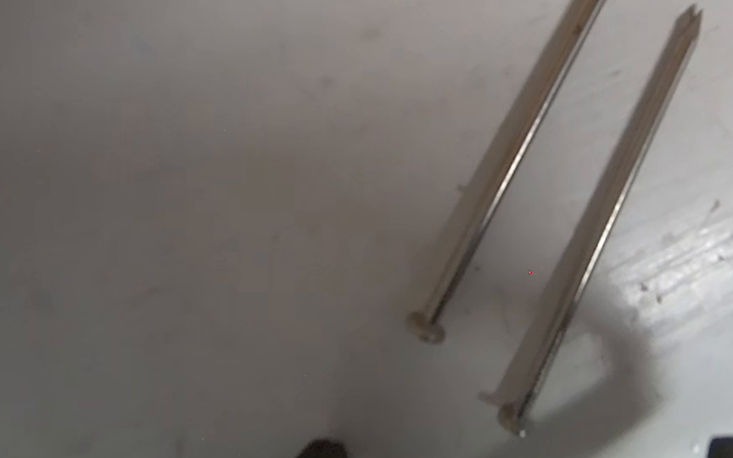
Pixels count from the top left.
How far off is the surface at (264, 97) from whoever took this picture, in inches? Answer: ~4 in
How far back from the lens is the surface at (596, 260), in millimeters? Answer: ~97 mm
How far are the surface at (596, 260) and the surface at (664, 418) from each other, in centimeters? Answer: ~3 cm
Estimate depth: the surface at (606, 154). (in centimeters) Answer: ~9 cm
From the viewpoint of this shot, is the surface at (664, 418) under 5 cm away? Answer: Nope
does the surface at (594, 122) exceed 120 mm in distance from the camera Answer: Nope
